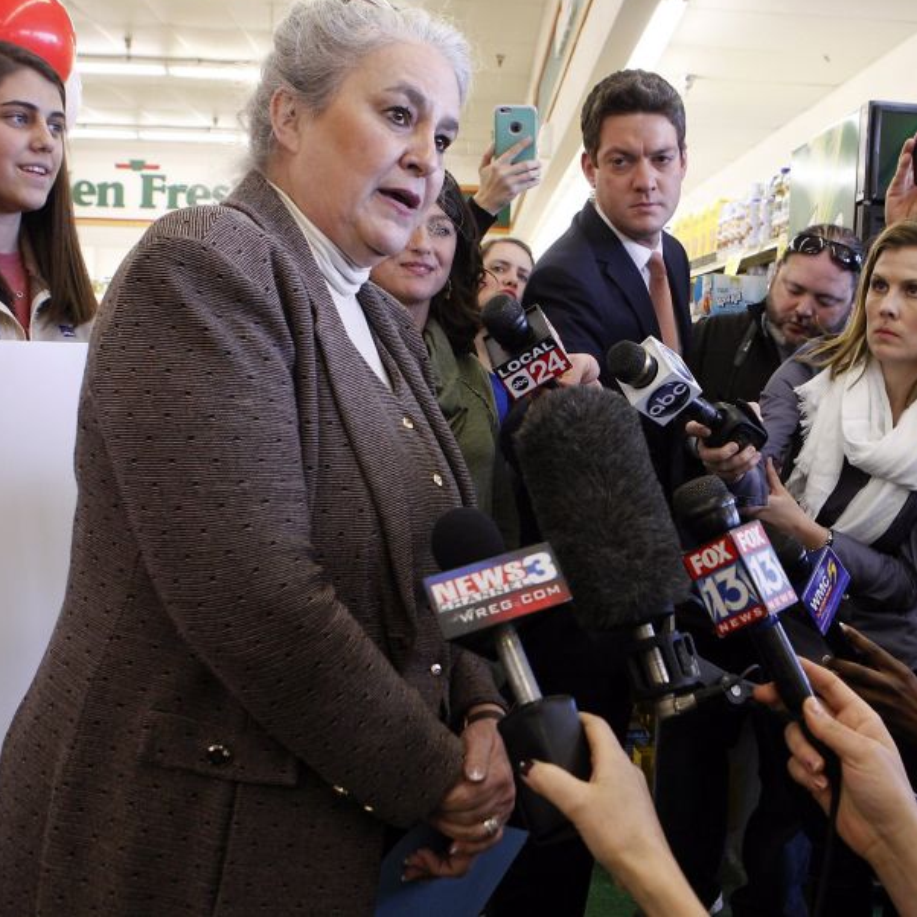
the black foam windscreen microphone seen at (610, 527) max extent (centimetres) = 25.7
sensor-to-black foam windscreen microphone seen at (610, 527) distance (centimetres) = 104.2
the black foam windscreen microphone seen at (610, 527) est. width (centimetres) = 9.5
